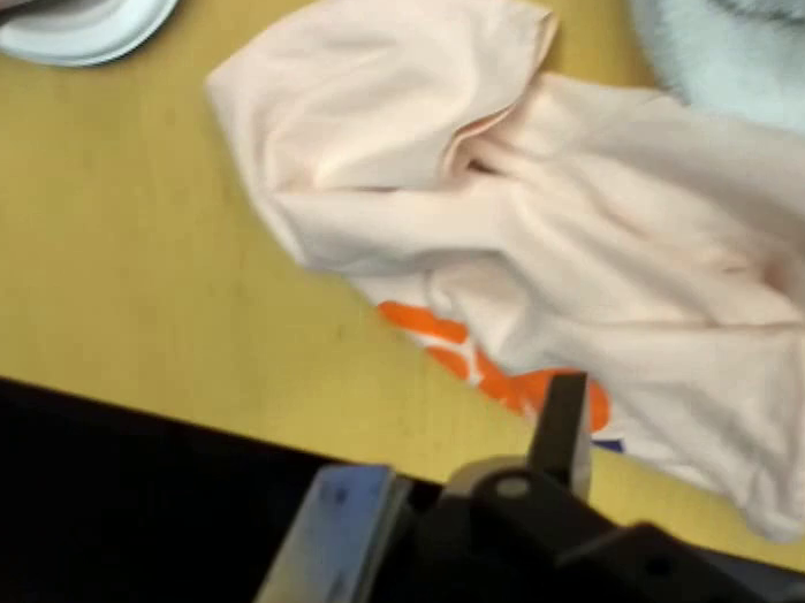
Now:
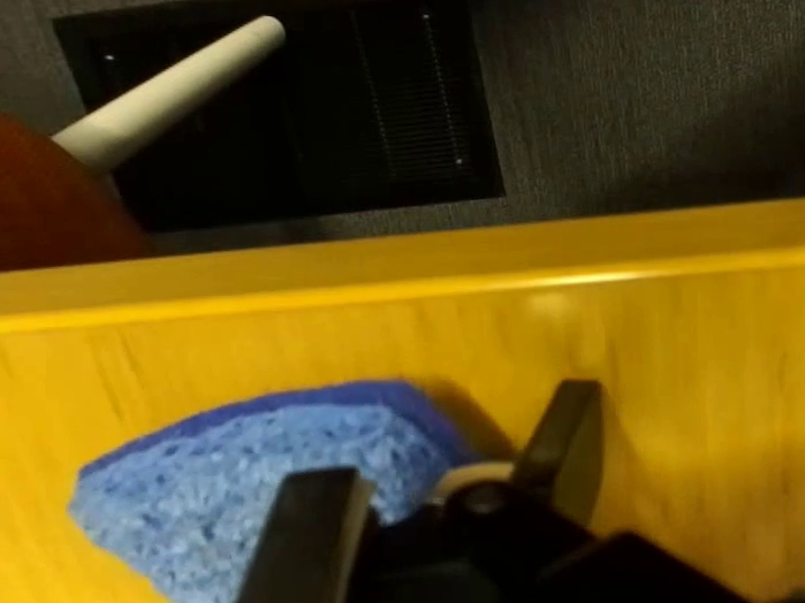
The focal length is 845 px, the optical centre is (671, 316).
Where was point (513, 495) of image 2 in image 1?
on the gripper
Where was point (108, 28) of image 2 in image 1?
out of view
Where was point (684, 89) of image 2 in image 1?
out of view
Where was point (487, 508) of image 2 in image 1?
on the gripper
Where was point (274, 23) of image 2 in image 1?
out of view
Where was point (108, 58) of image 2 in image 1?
out of view
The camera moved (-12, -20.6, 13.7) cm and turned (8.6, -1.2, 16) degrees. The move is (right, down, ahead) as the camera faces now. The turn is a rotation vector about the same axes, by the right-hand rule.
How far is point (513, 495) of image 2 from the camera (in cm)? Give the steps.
In image 1: it moves with the camera, so can't triangulate
Estimated depth ~ 11.2 cm
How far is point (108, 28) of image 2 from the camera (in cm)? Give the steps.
In image 1: out of view, so can't triangulate
Estimated depth ~ 87.7 cm
